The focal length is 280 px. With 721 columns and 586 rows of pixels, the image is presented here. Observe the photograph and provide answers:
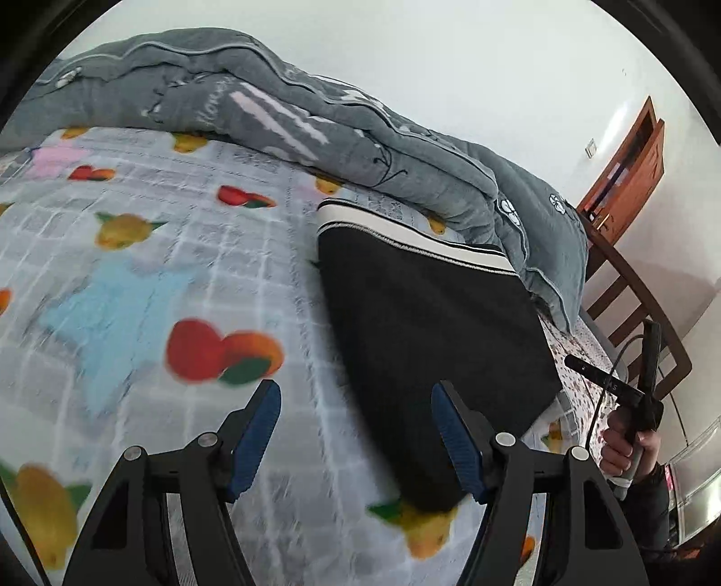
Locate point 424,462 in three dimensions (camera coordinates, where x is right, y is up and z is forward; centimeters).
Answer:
(4.1, -9.1, 14.8)

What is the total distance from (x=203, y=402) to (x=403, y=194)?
1.540 feet

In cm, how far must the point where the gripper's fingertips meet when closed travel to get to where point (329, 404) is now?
5.5

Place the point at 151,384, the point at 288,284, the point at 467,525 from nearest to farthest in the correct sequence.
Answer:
1. the point at 151,384
2. the point at 467,525
3. the point at 288,284

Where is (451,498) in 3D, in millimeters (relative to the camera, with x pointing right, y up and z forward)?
(59, -115, 138)

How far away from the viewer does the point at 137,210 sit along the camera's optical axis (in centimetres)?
20.1

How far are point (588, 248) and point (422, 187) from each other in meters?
0.62

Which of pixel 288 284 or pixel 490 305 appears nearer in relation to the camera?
pixel 288 284

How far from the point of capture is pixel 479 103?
0.60 metres

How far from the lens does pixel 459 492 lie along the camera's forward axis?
0.457ft

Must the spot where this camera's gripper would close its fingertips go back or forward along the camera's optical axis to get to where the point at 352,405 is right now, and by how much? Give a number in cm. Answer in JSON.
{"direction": "forward", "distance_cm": 5.3}

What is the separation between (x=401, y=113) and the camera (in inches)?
23.82

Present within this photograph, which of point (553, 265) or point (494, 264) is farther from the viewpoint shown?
point (553, 265)

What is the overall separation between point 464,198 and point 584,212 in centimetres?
132.4

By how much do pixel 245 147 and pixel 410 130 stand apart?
29.3cm

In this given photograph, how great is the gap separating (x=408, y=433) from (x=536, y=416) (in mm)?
169

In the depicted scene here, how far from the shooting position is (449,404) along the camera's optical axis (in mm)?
93

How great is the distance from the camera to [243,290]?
21.0 cm

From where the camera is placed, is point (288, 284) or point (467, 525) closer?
point (467, 525)

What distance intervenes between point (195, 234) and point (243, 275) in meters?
0.07

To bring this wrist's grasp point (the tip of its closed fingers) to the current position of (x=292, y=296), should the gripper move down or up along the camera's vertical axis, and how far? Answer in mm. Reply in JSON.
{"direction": "up", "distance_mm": 49}

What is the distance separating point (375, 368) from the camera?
0.18 m

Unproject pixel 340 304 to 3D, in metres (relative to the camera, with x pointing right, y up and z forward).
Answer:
(-0.012, 0.006, 0.216)

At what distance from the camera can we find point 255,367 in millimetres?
169

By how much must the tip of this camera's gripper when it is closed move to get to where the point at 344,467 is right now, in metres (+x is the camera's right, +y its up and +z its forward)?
(-0.007, -0.057, 0.018)

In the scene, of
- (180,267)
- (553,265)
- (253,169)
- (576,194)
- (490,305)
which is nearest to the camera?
(180,267)

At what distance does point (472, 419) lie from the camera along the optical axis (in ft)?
0.27
